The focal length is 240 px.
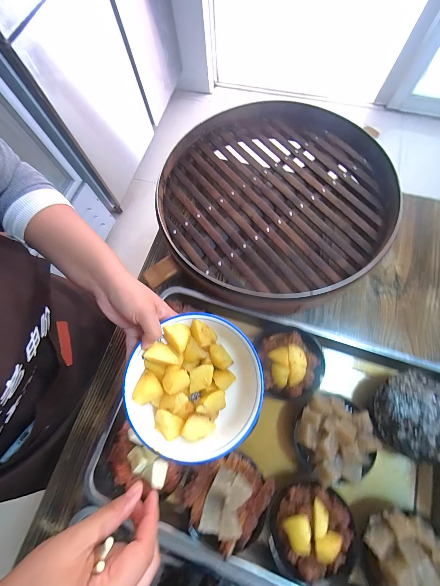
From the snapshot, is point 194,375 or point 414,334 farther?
point 414,334

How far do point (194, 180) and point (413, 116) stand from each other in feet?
6.906

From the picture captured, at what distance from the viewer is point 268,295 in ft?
1.390

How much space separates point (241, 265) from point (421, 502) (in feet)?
1.620

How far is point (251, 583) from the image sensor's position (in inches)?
13.88

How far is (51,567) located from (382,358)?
0.511m

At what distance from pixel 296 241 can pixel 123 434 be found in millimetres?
498

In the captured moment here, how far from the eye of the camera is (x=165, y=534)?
38.1 centimetres

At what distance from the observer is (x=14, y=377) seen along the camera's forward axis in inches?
7.70

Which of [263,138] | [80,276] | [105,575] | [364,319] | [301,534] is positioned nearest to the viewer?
[105,575]

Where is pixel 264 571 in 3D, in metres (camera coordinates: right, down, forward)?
(0.066, 0.413, 0.353)

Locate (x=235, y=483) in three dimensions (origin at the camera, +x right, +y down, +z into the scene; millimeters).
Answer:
(24, 300, 375)

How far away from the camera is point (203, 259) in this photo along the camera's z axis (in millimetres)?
504

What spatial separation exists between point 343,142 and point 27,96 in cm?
99.2

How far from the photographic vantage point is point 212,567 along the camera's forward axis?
361mm

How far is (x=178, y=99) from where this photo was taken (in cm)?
202.9

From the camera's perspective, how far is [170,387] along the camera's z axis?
277mm

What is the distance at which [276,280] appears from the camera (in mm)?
496

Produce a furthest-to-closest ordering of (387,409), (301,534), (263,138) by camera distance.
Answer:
(263,138), (387,409), (301,534)

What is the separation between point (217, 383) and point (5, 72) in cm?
109.2

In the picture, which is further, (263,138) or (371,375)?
(263,138)

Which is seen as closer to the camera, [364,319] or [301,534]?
[301,534]

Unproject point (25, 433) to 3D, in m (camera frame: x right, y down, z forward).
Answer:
(-0.256, 0.185, 0.312)
